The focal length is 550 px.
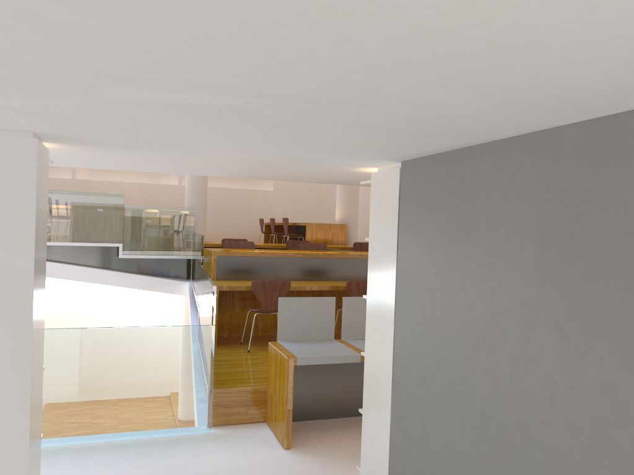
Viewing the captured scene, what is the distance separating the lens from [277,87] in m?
1.38

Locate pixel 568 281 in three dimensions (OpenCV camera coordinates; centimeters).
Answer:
(77, 14, 169)

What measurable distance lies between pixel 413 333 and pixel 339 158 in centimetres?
92

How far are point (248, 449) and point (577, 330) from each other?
259cm

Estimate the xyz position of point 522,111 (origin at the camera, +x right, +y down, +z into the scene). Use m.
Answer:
(0.58, -0.36, 1.56)

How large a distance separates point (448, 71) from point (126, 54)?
689 mm

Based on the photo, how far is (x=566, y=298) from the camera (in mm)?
1688

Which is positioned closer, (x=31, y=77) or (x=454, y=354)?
(x=31, y=77)

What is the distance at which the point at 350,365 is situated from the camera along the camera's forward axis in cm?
430

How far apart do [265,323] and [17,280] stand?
3937mm

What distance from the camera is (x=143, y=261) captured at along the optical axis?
8822 millimetres

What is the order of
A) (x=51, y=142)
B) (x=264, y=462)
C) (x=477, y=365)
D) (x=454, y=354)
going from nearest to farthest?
(x=477, y=365) → (x=454, y=354) → (x=51, y=142) → (x=264, y=462)

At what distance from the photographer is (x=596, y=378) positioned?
1573mm

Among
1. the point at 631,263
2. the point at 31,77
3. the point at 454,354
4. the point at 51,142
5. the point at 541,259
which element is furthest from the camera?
the point at 51,142

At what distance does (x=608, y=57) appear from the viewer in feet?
3.49

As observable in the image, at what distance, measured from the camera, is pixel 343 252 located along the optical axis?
22.6 ft

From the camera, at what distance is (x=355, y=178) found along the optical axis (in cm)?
374

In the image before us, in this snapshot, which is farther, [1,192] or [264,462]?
[264,462]

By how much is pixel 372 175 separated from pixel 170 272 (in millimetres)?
6572

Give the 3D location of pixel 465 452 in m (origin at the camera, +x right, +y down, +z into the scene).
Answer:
(0.59, 0.85, 2.16)

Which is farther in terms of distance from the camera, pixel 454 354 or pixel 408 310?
pixel 408 310

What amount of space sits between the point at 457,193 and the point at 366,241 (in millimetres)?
11062

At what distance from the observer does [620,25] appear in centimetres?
91
